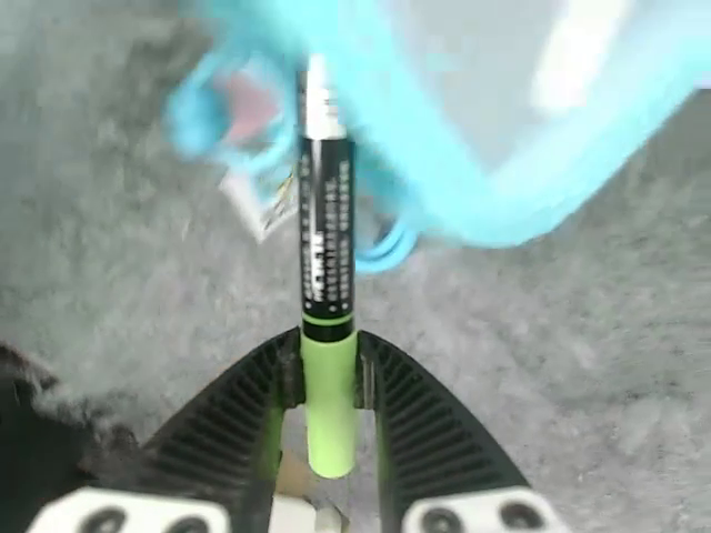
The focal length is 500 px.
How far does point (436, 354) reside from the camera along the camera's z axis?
22.9cm

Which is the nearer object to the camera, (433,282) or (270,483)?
(270,483)

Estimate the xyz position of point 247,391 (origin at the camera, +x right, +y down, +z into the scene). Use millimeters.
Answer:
(-25, 26, 105)

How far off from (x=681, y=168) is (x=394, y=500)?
0.166m

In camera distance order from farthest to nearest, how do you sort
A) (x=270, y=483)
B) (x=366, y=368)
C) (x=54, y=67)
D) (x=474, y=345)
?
(x=474, y=345)
(x=54, y=67)
(x=366, y=368)
(x=270, y=483)

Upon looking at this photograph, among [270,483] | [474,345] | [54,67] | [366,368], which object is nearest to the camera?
[270,483]

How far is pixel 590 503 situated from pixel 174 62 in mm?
293

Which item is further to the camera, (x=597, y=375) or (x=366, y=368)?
(x=597, y=375)

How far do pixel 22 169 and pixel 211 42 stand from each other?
0.092 metres

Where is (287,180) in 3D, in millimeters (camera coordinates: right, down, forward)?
(-30, -33, 189)

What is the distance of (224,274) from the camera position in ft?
0.695

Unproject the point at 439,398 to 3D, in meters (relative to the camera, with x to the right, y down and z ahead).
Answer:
(0.016, 0.028, 0.106)

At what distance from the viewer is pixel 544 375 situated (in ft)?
0.761

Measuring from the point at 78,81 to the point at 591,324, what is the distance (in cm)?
22.1

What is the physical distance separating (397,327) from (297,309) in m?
0.045

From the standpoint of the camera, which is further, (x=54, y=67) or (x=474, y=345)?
(x=474, y=345)

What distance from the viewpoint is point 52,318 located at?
22.7 cm

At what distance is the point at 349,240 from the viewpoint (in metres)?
0.107

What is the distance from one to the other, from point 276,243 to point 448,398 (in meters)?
0.118

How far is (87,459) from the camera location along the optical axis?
25.4 centimetres

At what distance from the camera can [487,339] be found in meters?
0.223

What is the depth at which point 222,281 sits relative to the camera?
213 millimetres

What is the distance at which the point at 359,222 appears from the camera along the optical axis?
196 mm
